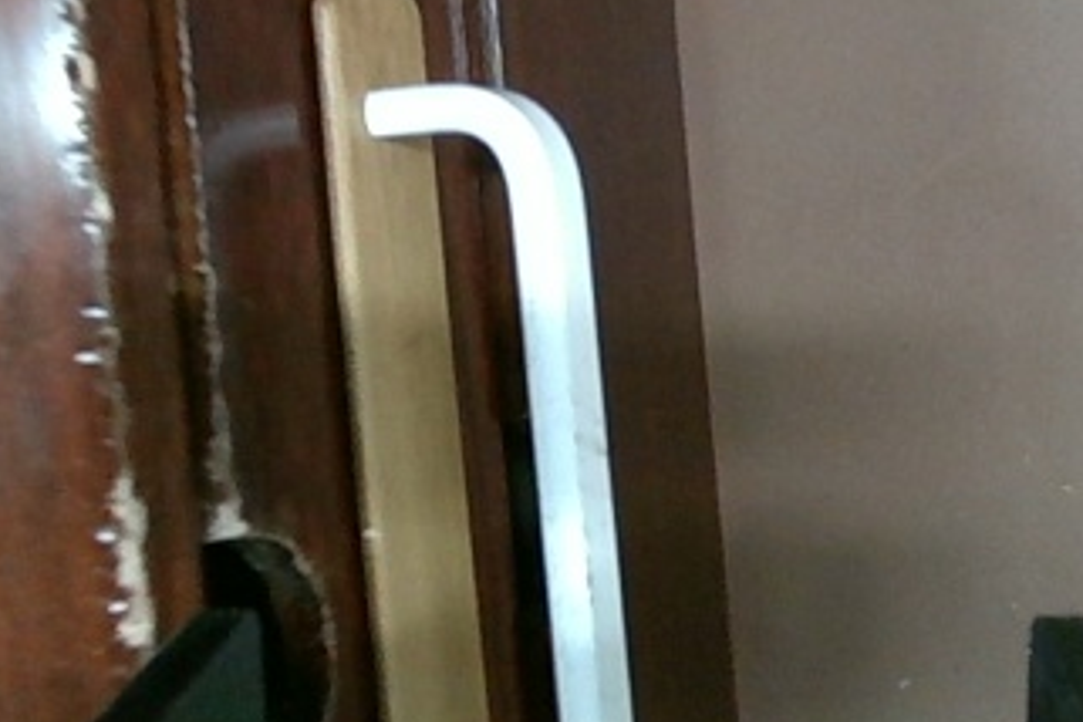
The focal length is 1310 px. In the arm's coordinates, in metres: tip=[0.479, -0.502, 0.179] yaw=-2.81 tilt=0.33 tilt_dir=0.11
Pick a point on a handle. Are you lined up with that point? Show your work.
Handle: at (565, 480)
Spot straight below the gripper: (914, 414)
Gap right in the image: about -0.024 m
Gap up in the image: about 0.018 m, ignoring height (the point only appears below the landing spot because of the viewpoint)
Image right, in the arm's axes = (cos(yaw), sin(yaw)) = (cos(-2.81), sin(-2.81)) = (-0.946, -0.326)
Image up, in the arm's axes = (-sin(yaw), cos(yaw)) = (0.326, -0.946)
Move = gap right * image right + gap up * image up = -0.024 * (-0.946, -0.326) + 0.018 * (0.326, -0.946) = (0.029, -0.009) m
Goal = tip + move = (0.479, -0.502) + (0.029, -0.009) = (0.508, -0.511) m
Distance to move = sqrt(0.029^2 + (-0.009)^2) = 0.030 m
Lined up (within 0.02 m)? 0.030 >= 0.02, so no
